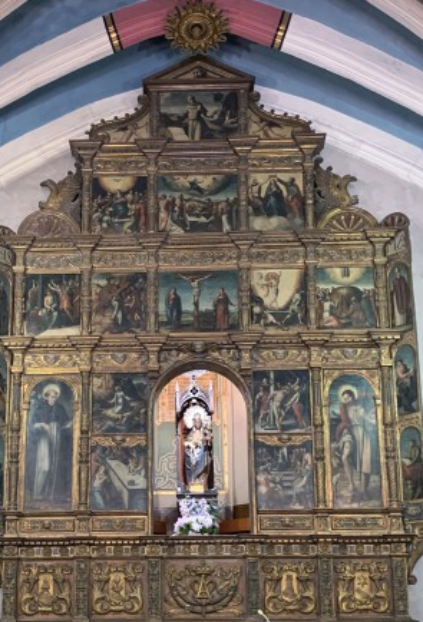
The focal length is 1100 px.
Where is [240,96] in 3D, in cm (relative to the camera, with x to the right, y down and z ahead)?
(30, -227, 1158)

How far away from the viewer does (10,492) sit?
1041 centimetres

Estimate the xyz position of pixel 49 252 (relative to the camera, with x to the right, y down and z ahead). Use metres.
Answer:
(-1.66, -0.59, 11.18)

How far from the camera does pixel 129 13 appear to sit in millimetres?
10938

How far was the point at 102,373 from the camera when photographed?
10786 mm

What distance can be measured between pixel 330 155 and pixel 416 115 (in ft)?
3.38

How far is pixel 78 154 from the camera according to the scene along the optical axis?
37.3 ft

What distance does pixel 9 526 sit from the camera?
33.8 feet

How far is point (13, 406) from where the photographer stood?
10657 millimetres

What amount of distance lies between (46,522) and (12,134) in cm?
412

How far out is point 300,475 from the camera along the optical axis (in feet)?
34.4

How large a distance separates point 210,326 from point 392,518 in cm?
254

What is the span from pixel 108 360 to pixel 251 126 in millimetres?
2926

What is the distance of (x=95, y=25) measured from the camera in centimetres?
1094

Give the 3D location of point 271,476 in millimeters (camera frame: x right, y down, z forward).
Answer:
(573, 1576, 10486)

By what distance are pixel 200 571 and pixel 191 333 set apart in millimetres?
2275

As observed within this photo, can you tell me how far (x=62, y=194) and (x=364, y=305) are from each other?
3.36m

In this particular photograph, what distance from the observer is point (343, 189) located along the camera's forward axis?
11399 mm
